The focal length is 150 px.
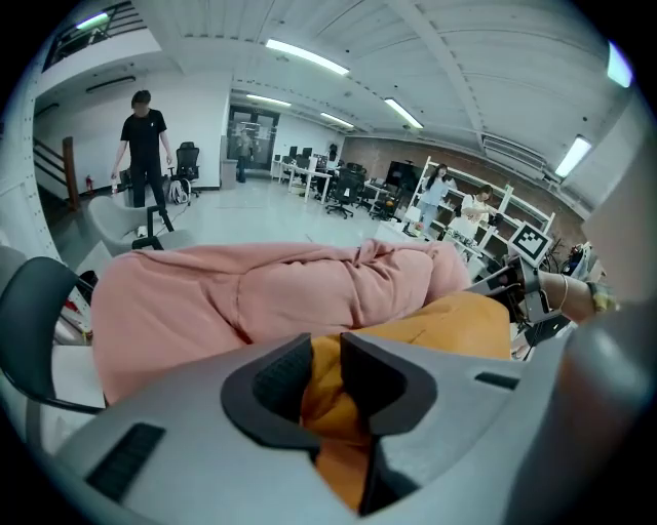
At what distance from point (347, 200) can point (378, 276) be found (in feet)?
10.423

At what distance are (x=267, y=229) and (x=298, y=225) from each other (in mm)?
526

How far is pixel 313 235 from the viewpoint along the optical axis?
7.526ft

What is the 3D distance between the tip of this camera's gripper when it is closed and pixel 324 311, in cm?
4.6

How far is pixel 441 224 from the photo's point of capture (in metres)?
3.235

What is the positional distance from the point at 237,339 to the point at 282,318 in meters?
0.049

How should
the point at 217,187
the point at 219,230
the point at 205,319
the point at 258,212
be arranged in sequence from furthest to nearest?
the point at 217,187 > the point at 258,212 > the point at 219,230 > the point at 205,319

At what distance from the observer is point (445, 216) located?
124.76 inches

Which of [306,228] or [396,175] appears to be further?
[396,175]

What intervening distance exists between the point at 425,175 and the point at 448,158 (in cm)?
87.2

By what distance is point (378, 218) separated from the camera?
13.122 ft

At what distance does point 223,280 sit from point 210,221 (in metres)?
2.485

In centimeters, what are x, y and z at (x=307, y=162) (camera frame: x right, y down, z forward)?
(-42.8, -231.6, 331.6)

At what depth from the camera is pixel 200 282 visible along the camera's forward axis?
0.115 meters

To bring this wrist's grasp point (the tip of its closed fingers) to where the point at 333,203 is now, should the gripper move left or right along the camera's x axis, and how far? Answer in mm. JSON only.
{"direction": "right", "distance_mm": 193}

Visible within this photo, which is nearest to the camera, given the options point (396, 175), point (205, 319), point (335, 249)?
point (205, 319)

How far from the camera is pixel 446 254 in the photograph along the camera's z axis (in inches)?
13.05

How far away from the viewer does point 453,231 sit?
1726mm

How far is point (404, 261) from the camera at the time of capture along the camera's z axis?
244mm

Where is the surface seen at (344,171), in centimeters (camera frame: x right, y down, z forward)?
(37.1, -173.4, 279.2)

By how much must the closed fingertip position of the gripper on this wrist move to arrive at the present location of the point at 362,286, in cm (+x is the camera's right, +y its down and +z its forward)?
(3.7, -2.1, 7.4)

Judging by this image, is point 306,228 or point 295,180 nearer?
point 306,228

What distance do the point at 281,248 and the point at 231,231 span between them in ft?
6.979

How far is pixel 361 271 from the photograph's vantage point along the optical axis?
7.81 inches

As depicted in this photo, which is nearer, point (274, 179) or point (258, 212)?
point (258, 212)

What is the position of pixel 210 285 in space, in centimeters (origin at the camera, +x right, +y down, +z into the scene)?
(-10.3, 2.3, 12.1)
